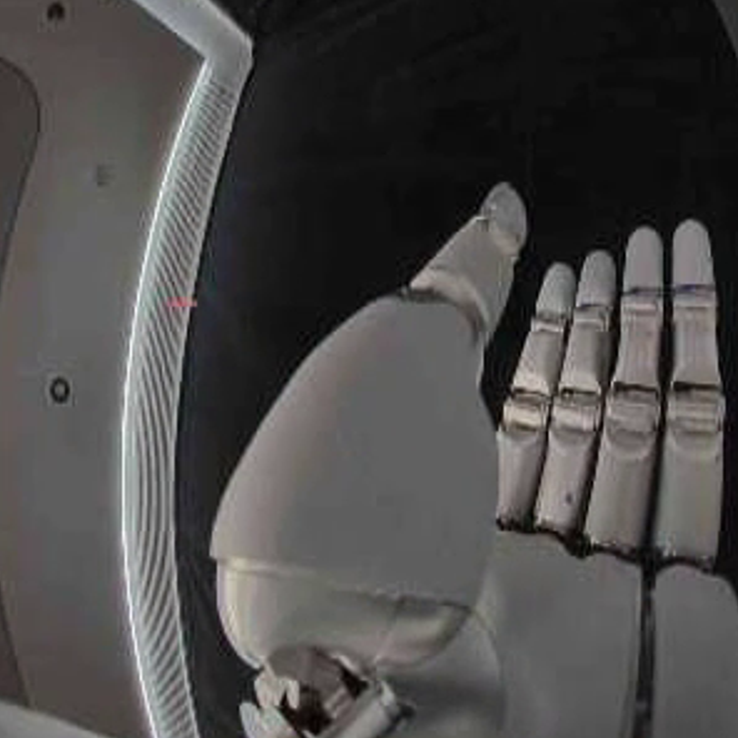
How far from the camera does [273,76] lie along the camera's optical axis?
4.712ft

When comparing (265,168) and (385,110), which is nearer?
(385,110)

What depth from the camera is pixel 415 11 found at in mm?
880

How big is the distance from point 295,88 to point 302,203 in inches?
22.40

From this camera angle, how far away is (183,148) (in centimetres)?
143.0

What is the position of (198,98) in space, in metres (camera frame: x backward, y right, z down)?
(-1.465, -0.965, -1.076)

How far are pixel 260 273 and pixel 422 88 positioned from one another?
71.0 centimetres

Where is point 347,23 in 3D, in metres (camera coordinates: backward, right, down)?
(-1.111, -0.160, -1.125)

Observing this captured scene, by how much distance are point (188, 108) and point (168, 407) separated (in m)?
1.162

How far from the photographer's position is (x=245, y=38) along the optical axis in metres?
1.585

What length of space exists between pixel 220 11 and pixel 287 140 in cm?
107.0

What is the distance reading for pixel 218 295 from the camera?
4.404ft

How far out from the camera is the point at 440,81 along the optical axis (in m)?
0.759

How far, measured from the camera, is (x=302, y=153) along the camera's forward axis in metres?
1.116

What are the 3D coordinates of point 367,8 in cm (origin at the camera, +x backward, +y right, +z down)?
(-105.0, -8.1, -114.3)

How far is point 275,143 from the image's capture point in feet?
4.141

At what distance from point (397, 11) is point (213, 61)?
1173 millimetres

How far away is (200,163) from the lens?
4.910ft

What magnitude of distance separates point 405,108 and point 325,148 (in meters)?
0.325
